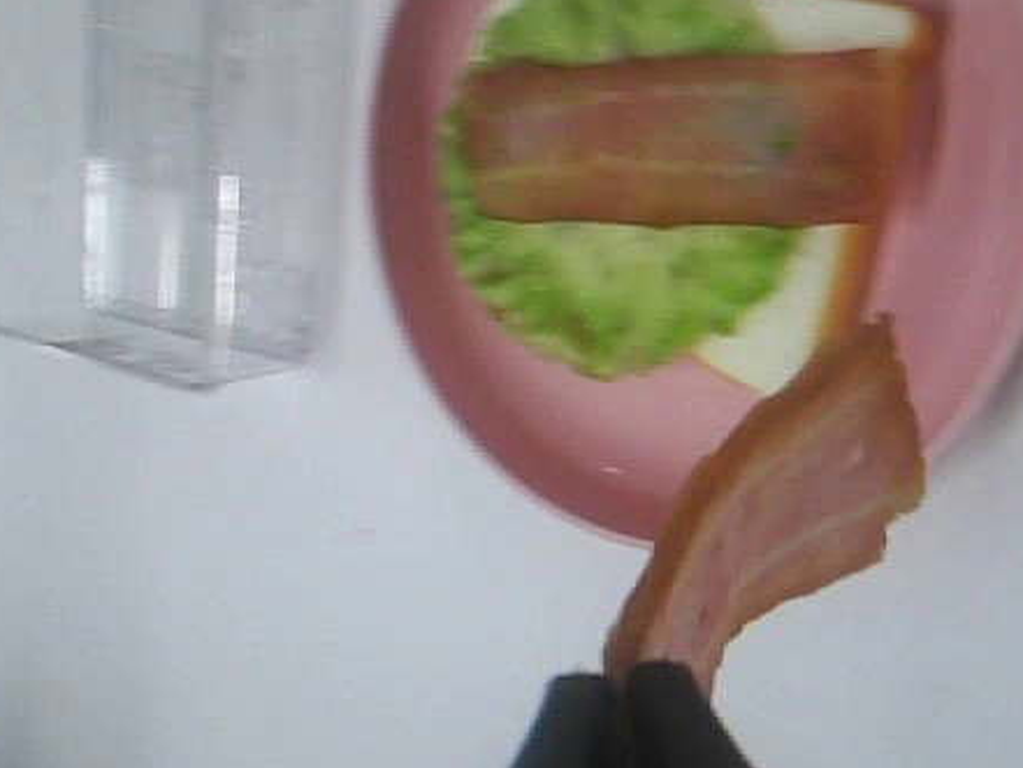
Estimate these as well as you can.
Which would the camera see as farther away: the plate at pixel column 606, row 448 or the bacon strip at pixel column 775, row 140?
My answer is the plate.
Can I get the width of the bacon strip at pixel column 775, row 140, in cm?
It's about 4.2 cm across.
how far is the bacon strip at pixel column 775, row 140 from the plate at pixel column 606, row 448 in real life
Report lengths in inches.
They're about 4.3 in apart.
